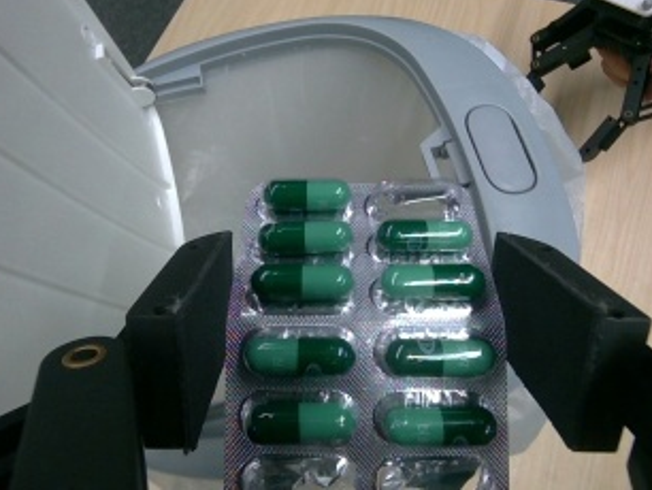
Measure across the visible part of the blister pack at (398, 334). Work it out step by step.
Actual size ≈ 5.2 cm
Opposite edges: (229, 334), (503, 334)
Size in pixels = 503 − 229 = 274 px
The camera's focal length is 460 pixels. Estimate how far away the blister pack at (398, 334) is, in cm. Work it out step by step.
Depth = focal length × actual size ÷ size in pixels = 460 × 5.2 ÷ 274 = 8.7 cm
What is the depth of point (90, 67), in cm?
18.3
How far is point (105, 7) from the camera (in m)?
1.558
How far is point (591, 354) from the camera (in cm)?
6.9
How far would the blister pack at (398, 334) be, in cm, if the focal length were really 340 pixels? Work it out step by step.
Depth = focal length × actual size ÷ size in pixels = 340 × 5.2 ÷ 274 = 6.5 cm
